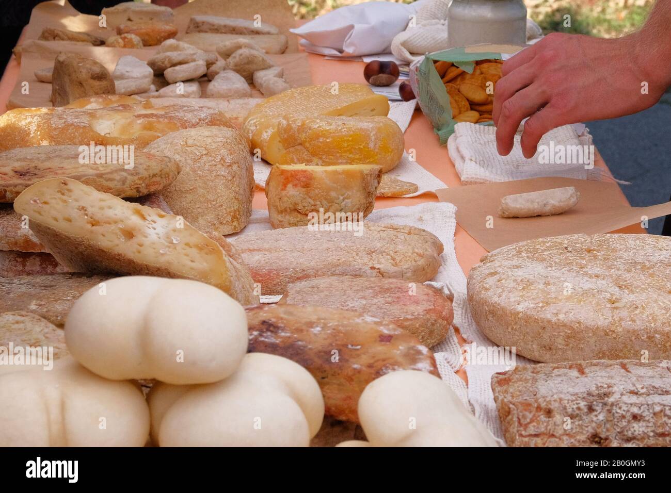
Depth to the white soft cheese ball at <158, 330>, please. Answer: 32.1 inches.
Compute the depth of the green patterned packet in camera coordinates. Answer: 63.0 inches.
In this picture, how far from the camera is the cut cheese wedge at <125, 236>? Answer: 38.2 inches.
Which is the far one, pixel <286, 181> or pixel <569, 377>? Answer: Pixel <286, 181>.
What depth does the camera see pixel <2, 327> at? Answer: 37.3 inches.
Depth of pixel <533, 401> from the viewer? Answer: 37.3 inches.
